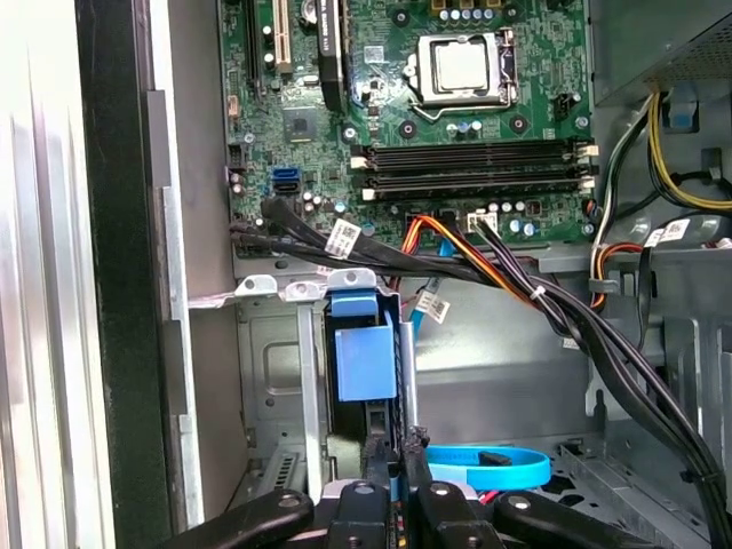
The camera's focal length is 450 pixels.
Does the disk @ 364,356 or the spot at 390,39 sit farther from the camera? The spot at 390,39.
Which of these is closer to the viewer: the spot at 125,241 or the spot at 468,273? The spot at 125,241.
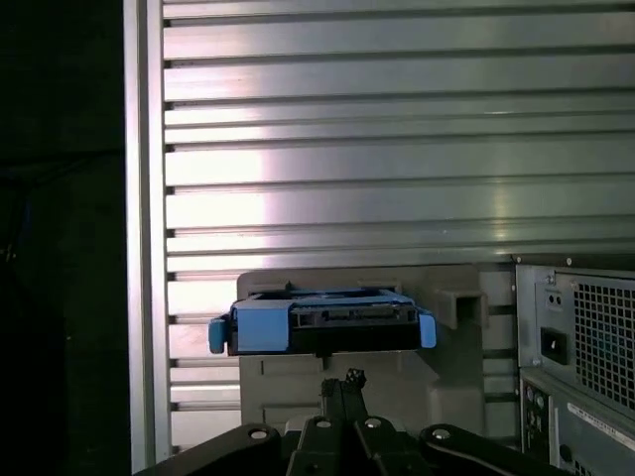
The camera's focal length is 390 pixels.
Does the spot at 165,178 or the disk @ 322,325 sit farther from the camera? The spot at 165,178.
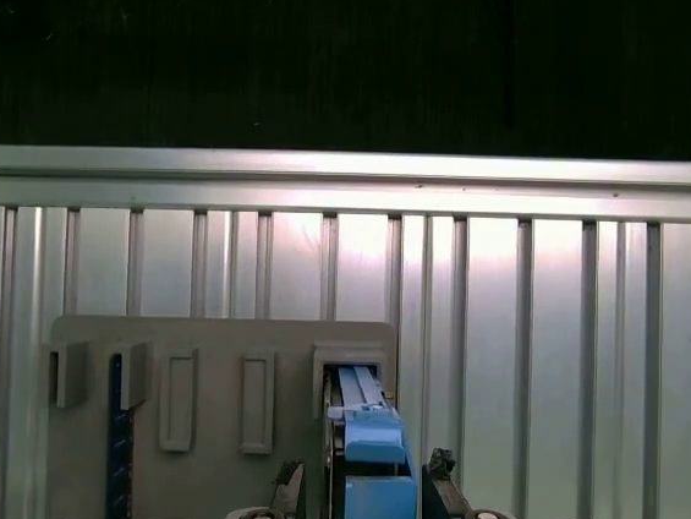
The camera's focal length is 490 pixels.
Does the spot at 264,452 or the disk @ 369,447 sit farther from the camera? The spot at 264,452.
